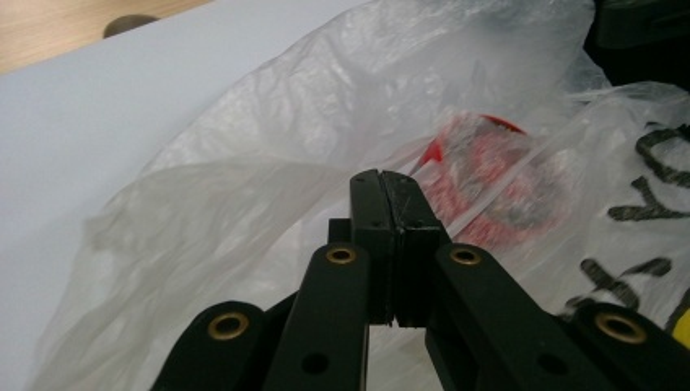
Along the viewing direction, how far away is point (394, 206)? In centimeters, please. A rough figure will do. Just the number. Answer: 9
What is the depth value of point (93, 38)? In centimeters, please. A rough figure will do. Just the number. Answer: 26
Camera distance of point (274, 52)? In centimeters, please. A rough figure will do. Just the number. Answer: 26
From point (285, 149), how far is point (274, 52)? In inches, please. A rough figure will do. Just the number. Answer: 4
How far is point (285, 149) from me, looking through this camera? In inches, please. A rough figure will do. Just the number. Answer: 8
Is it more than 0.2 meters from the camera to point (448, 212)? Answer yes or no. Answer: No.
